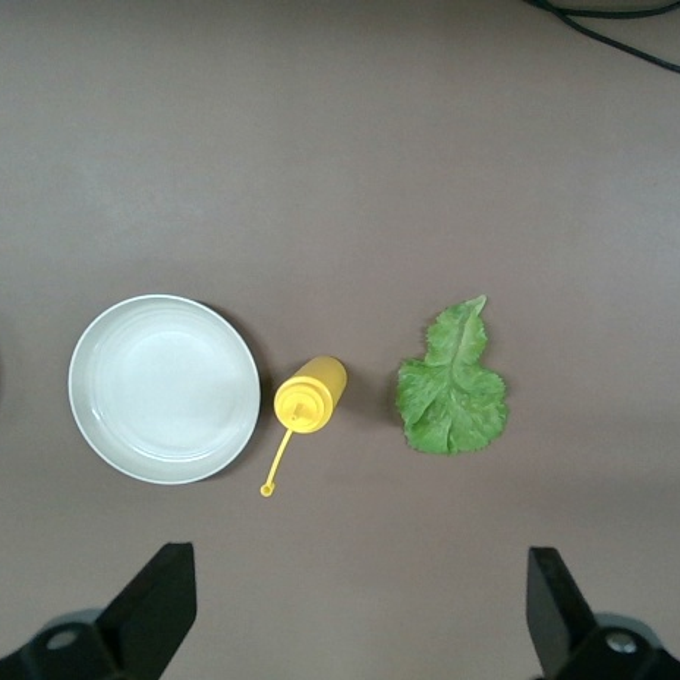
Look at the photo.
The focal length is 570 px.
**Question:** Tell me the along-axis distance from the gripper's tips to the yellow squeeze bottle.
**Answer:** Approximately 0.287 meters

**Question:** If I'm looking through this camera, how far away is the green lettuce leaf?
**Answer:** Approximately 0.585 meters

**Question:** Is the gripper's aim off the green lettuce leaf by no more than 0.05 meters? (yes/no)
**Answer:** No

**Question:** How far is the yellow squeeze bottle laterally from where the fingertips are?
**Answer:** Left: 0.063 meters

